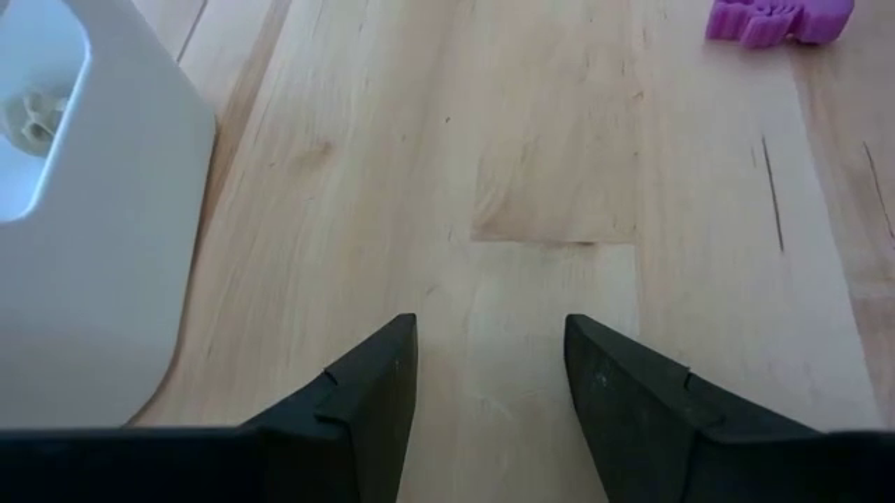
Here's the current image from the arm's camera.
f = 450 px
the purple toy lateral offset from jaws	77 mm to the right
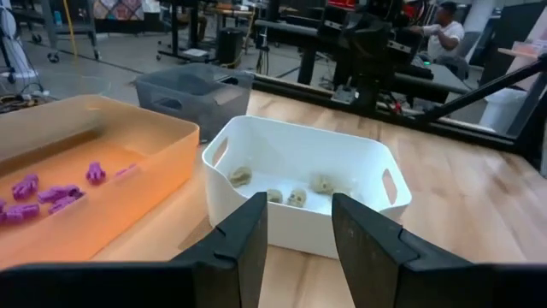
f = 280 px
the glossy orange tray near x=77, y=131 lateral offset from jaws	287 mm to the left
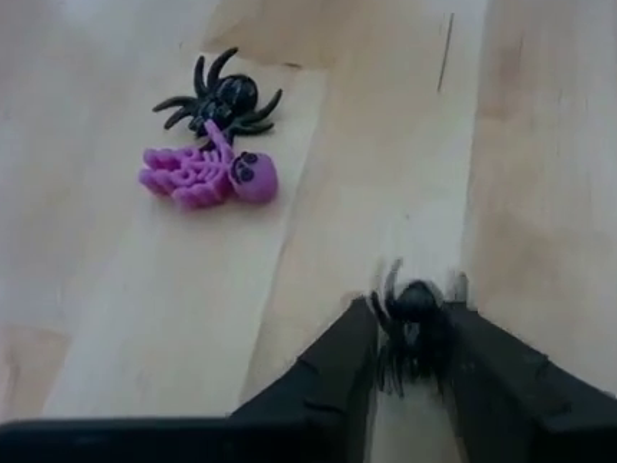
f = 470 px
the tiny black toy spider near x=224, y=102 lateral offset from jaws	51 mm to the left
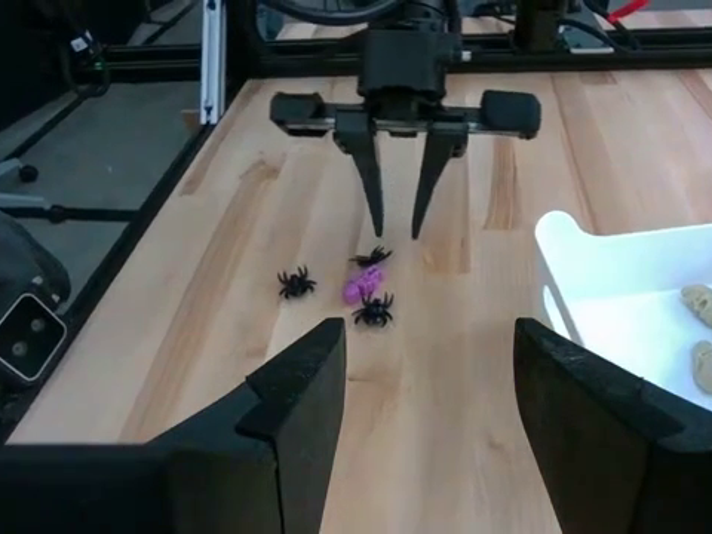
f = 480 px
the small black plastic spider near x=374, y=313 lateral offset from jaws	24 mm to the left
